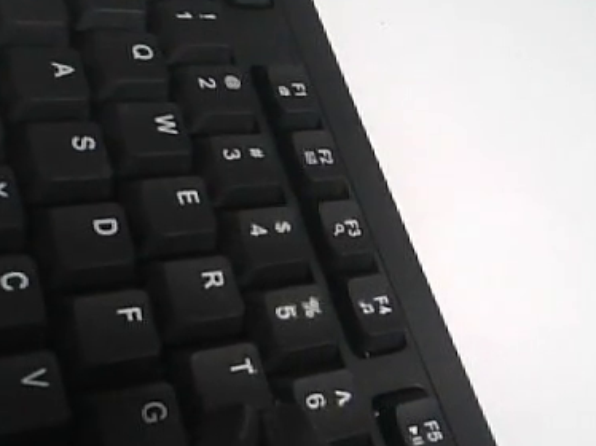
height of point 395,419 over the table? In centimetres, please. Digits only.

2.5

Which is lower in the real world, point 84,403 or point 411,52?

point 411,52

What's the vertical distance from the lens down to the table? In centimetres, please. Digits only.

15.3

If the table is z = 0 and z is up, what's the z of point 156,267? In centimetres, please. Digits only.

2.2

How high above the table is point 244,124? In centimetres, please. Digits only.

2.2

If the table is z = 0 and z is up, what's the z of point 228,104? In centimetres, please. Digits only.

2.4

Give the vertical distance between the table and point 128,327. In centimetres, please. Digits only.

2.3

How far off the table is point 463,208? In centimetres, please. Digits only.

0.0

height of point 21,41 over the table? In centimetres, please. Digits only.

2.1

